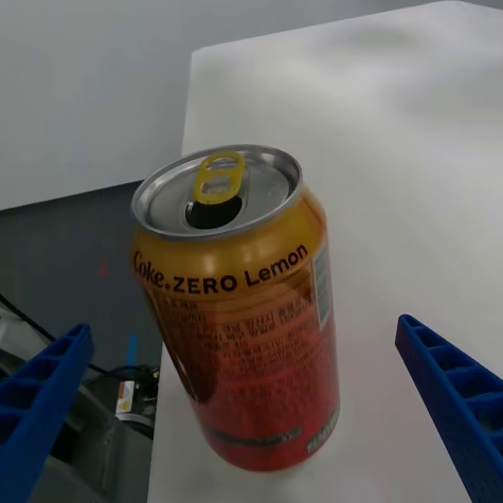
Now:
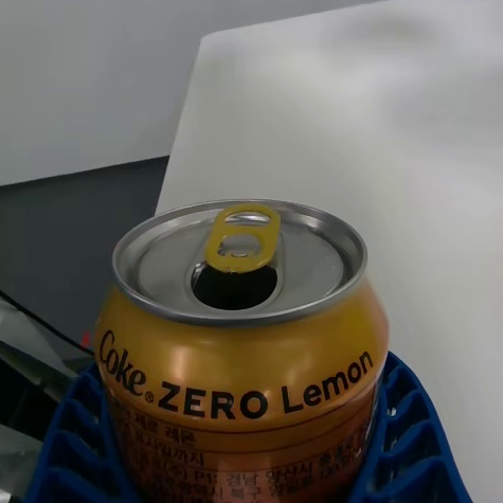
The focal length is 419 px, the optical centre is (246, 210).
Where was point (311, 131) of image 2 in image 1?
[320, 123]
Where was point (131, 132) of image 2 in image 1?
[114, 156]
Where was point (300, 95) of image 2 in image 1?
[301, 94]
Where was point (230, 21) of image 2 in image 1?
[210, 44]
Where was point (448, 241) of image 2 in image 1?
[476, 205]
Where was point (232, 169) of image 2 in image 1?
hidden
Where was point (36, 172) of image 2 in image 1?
[16, 199]
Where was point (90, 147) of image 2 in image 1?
[72, 172]
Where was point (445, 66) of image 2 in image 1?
[436, 64]
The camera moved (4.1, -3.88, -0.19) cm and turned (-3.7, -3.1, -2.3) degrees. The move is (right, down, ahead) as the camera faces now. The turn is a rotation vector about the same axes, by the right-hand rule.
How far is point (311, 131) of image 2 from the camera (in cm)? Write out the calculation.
Same point in image 1: (320, 123)
Lens distortion: small
Corrected for the turn = (320, 123) rotated by (3.7, 3.1, 2.3) degrees = (349, 97)
Disparity in x = 349 - 311 = 38 px
Pixels from centre = 349 - 246 = 103 px
Depth = (focal length * move right - pixels from centre * move ahead) / disparity = (419 * 4.1 - 103 * (-0.19)) / 38 = (1717.9 - (-19.57)) / 38 = 1737.47 / 38 = 45.7 cm
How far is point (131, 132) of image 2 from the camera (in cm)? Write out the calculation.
Same point in image 1: (114, 156)
Lens distortion: small
Corrected for the turn = (114, 156) rotated by (3.7, 3.1, 2.3) degrees = (140, 124)
Disparity in x = 140 - 131 = 9 px, too small to triangulate
Depth ~ 204.1 cm
